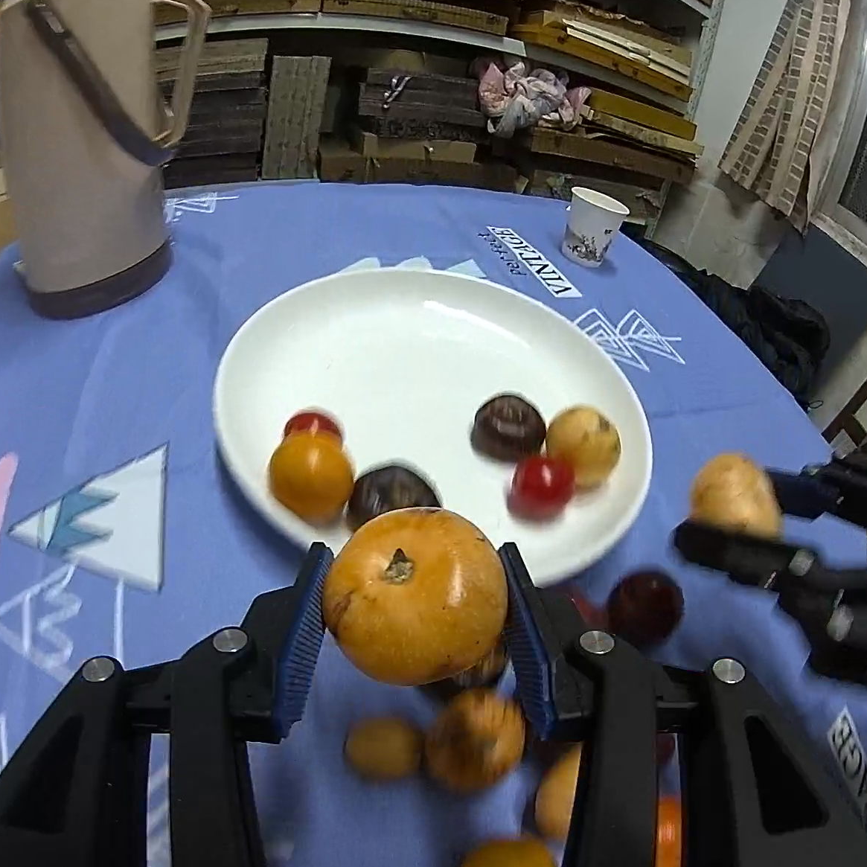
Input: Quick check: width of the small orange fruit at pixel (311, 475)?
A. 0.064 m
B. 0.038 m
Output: B.
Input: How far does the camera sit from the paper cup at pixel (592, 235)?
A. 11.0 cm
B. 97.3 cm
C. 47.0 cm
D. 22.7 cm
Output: C.
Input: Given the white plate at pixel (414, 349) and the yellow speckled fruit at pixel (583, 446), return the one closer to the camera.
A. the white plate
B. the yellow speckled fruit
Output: B.
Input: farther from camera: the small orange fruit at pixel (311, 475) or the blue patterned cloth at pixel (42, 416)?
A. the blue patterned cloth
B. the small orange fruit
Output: A.
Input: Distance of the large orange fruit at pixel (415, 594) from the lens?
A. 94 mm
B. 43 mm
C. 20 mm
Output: A.
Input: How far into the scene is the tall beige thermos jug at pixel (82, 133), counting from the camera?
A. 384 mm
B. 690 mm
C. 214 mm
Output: C.
